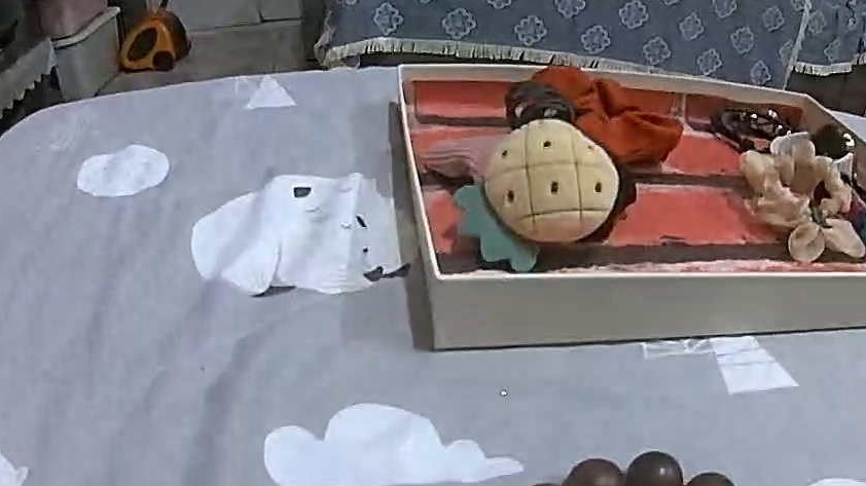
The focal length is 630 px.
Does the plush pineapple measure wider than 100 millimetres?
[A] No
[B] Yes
A
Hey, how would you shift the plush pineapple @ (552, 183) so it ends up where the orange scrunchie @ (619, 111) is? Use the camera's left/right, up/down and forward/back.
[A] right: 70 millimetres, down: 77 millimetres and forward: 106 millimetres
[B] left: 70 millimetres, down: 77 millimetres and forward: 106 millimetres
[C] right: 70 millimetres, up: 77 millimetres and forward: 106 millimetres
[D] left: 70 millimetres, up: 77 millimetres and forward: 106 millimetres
C
